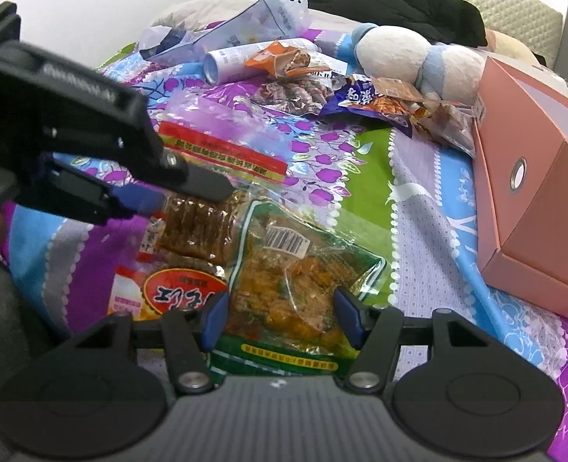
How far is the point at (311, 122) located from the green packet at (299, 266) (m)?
0.245 m.
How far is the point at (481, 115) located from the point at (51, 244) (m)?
0.481 m.
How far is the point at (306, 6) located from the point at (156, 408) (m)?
0.633 m.
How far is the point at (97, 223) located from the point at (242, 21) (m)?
0.395 m.
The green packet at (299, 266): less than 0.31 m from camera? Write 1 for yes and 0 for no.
1
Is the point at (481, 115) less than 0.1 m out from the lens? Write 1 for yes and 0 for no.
0
